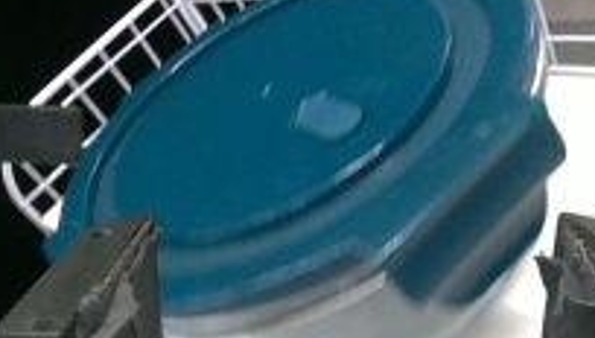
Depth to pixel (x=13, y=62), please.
Roughly 45.0 in
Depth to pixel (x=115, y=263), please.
Roughly 3.4 in
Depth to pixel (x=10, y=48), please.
Roughly 44.7 in
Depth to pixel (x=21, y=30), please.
Roughly 44.7 in
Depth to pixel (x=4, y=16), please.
Roughly 44.0 in
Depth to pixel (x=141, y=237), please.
Roughly 3.8 in
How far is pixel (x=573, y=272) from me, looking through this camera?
Roughly 3.7 in
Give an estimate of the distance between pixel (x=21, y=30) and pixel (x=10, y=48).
Roughly 1.5 in
